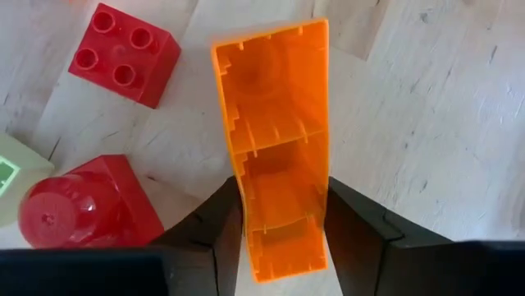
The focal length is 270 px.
In this photo, the way the orange long block near [285, 198] must go, left or right, to reach the red block near [128, 53] is left.
Along the image's vertical axis, the red block near [128, 53] is displaced from the orange long block near [285, 198] in this direction: up.
